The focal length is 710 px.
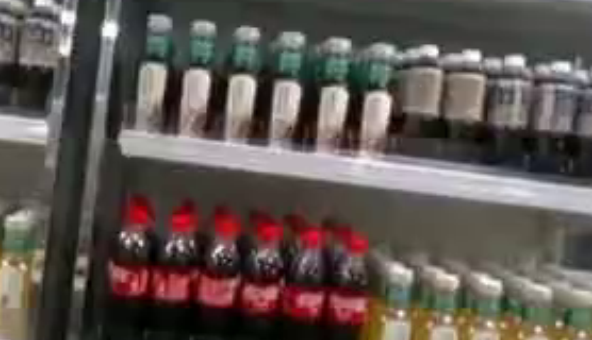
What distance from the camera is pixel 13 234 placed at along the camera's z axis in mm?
1088

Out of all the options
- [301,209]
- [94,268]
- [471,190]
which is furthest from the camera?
[301,209]

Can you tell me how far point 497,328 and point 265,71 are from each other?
56.2cm

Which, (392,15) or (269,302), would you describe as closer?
(269,302)

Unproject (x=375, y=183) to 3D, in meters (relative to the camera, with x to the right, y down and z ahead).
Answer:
(0.122, 0.025, 1.188)

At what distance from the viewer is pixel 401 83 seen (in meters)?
1.234

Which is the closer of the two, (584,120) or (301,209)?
(584,120)

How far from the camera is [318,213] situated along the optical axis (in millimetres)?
1452

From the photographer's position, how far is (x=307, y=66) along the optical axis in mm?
1216

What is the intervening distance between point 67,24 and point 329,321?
61.9 cm

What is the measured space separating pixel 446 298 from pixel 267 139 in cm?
38.5

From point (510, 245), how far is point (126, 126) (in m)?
0.856

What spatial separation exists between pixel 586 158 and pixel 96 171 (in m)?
0.810

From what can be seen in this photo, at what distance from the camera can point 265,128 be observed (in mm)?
1203

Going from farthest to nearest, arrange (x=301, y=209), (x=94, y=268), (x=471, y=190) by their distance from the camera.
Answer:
(x=301, y=209) → (x=471, y=190) → (x=94, y=268)

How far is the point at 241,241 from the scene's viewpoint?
1173 millimetres

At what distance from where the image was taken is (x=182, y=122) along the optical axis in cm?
116.9

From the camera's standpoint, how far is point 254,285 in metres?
1.141

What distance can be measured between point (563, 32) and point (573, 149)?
0.309m

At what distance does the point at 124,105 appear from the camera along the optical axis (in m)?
1.101

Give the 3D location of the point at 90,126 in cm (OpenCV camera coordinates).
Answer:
(-30.0, -6.4, 100.4)

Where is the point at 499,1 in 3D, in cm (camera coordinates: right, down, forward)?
(34.3, -29.1, 135.9)

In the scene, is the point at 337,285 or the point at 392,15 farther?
the point at 392,15
